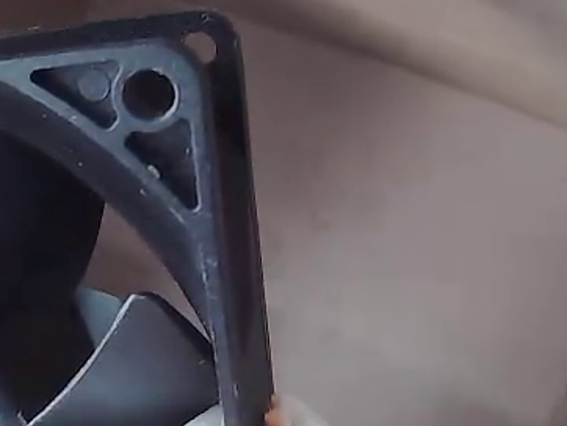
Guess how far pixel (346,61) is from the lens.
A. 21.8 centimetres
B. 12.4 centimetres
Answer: A. 21.8 centimetres
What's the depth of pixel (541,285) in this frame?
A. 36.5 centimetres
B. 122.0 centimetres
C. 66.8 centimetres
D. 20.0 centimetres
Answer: D. 20.0 centimetres
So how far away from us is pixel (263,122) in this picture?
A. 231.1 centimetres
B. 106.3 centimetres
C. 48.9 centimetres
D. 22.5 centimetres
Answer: D. 22.5 centimetres
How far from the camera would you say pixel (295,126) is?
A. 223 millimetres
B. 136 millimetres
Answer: A. 223 millimetres
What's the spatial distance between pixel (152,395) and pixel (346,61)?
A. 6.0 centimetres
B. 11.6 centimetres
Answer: B. 11.6 centimetres
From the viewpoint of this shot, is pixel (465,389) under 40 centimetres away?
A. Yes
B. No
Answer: A. Yes
